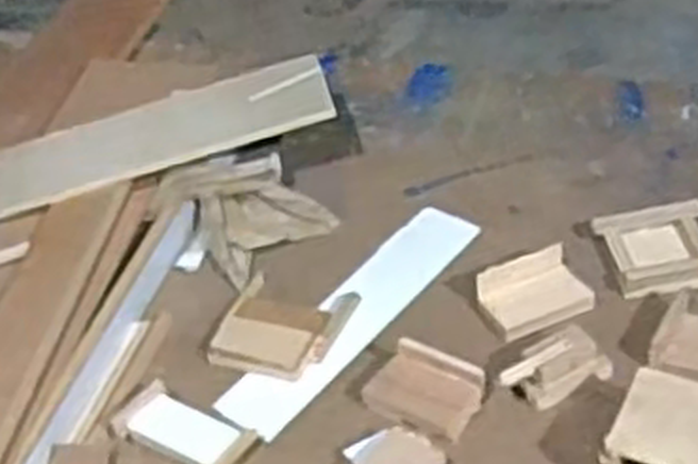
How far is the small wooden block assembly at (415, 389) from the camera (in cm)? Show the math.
Edges: (379, 369), (480, 409)
Physical size ≈ 9.7 cm
Apparent size = √((480 - 379)² + (409 - 369)²) = 109 px
Focal length ≈ 1120 px
Distance = focal length · physical size / apparent size = 1120 · 9.7 / 109 = 99.7 cm
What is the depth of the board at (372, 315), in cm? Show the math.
Edges: (238, 425), (460, 217)
Physical size ≈ 29.6 cm
Apparent size = √((460 - 238)² + (425 - 217)²) = 304 px
Distance = focal length · physical size / apparent size = 1120 · 29.6 / 304 = 109.1 cm
